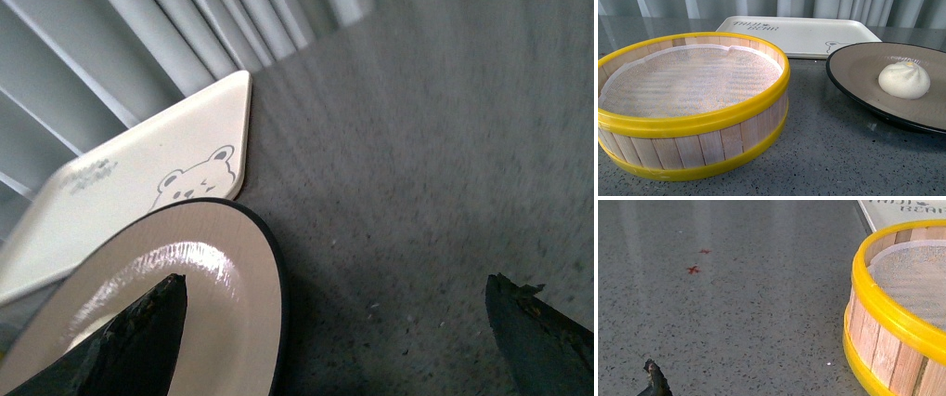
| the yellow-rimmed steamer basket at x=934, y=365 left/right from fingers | right 6.4 centimeters |
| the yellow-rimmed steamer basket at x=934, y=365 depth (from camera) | 19.1 centimeters |
